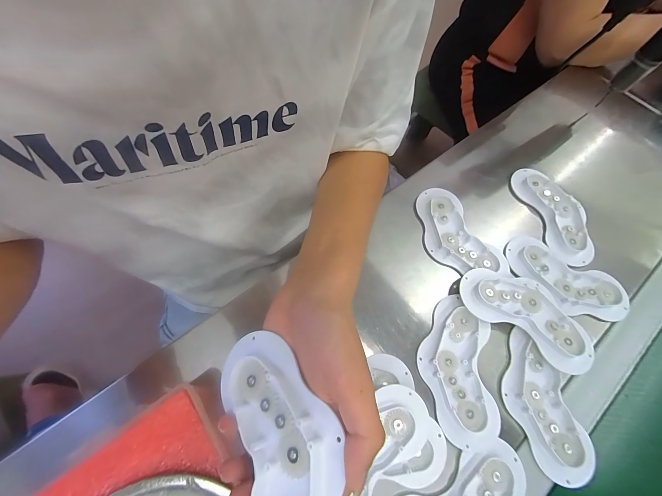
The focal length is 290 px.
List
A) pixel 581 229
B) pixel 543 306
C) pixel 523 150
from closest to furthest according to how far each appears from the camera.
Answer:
pixel 543 306 → pixel 581 229 → pixel 523 150

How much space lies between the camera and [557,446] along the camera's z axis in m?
0.284

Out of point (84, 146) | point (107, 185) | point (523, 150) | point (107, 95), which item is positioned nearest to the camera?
point (107, 95)

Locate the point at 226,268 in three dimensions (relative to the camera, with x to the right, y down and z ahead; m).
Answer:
(-0.147, 0.029, 0.410)

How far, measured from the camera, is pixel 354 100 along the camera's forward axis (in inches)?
10.37

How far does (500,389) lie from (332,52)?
1.168 ft

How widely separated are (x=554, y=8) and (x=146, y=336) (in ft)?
3.801

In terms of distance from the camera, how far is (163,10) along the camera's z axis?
14.4cm

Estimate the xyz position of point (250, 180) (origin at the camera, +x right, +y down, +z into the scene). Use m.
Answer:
(-0.085, -0.072, 0.310)

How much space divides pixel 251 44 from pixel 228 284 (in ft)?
1.048

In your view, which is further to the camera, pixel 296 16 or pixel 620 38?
pixel 620 38

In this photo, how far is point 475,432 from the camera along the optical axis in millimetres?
281

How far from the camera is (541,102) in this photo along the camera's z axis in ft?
1.670

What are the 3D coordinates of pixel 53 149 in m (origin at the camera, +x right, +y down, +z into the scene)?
(-0.179, -0.064, 0.189)

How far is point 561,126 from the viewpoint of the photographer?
1.557 feet

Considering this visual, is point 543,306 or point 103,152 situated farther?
point 543,306

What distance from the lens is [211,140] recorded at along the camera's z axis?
23.4 centimetres

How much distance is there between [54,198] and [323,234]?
0.207 m

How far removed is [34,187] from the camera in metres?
0.212

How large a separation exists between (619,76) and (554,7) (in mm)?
169

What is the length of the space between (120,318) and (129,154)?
76.3 cm

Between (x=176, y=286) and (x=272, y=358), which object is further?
(x=176, y=286)

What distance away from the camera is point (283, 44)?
0.190 meters
